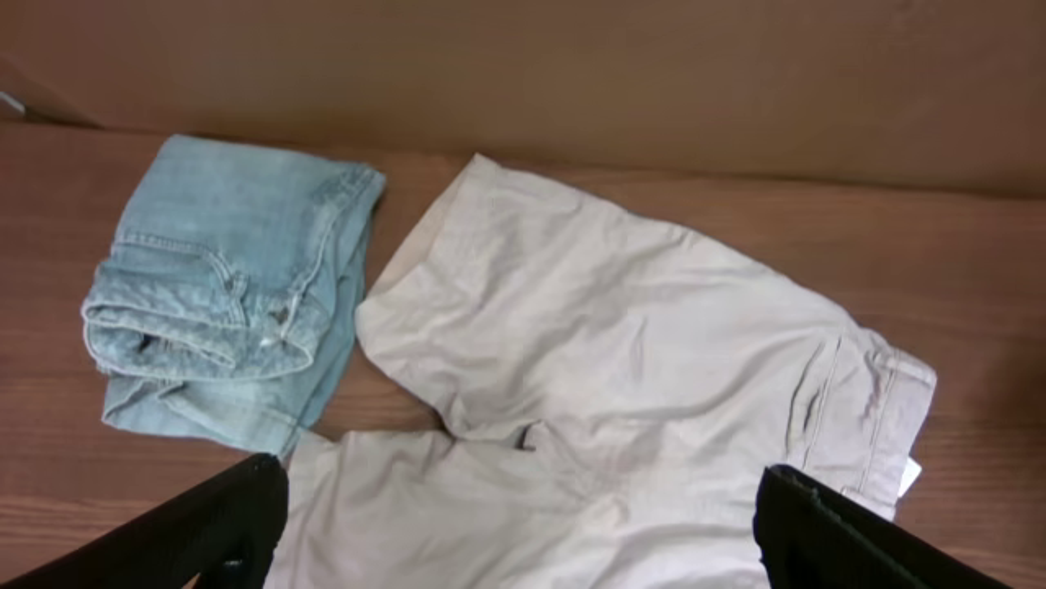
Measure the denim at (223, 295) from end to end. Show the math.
Physical size ≈ 27.9 cm
Opposite edges: (196, 436), (252, 145)
Apparent size = √((252 - 196)² + (436 - 145)²) = 296 px
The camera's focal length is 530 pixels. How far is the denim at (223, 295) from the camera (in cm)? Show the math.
Depth = focal length × physical size / apparent size = 530 × 27.9 / 296 = 50.0 cm
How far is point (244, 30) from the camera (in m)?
0.41
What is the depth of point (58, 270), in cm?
52.1
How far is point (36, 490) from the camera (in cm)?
45.5
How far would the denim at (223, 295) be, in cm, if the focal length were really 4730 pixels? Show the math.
Depth = focal length × physical size / apparent size = 4730 × 27.9 / 296 = 445.8 cm
